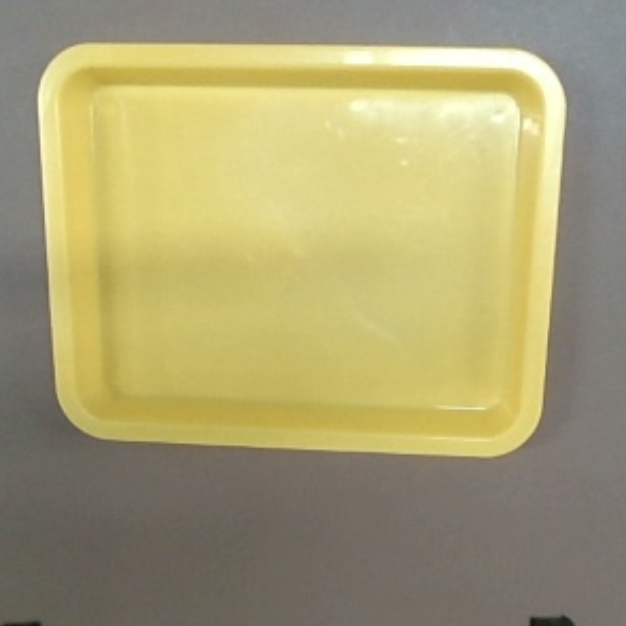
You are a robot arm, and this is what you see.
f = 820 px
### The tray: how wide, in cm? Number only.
33.0

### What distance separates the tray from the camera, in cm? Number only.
55.6

